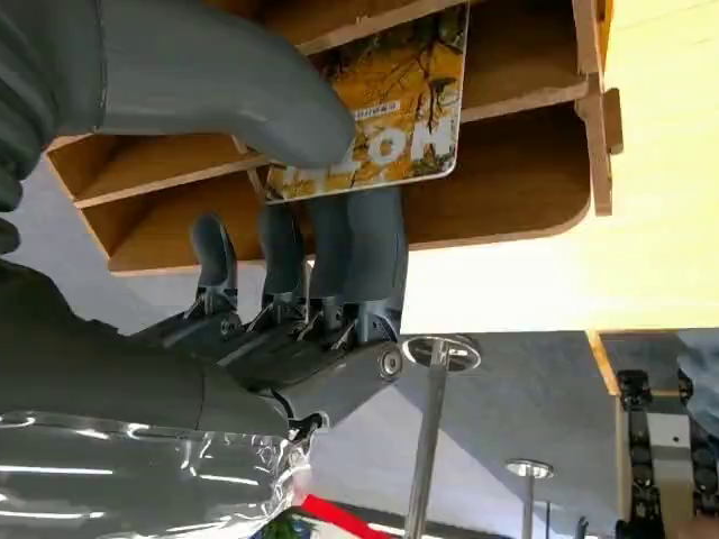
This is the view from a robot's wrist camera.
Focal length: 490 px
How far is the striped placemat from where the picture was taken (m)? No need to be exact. This photo doesn't show any striped placemat.
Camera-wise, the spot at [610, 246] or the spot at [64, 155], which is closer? The spot at [64, 155].
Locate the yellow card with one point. [398, 112]
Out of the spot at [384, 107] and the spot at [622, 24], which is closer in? The spot at [384, 107] is closer to the camera.
